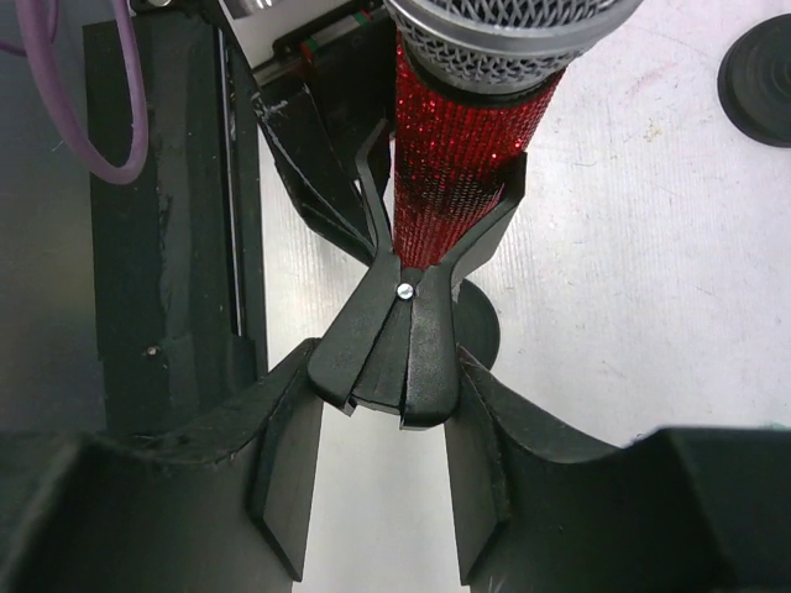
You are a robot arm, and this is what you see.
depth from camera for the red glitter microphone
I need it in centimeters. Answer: 9.3 cm
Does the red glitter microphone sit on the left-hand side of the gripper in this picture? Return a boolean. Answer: False
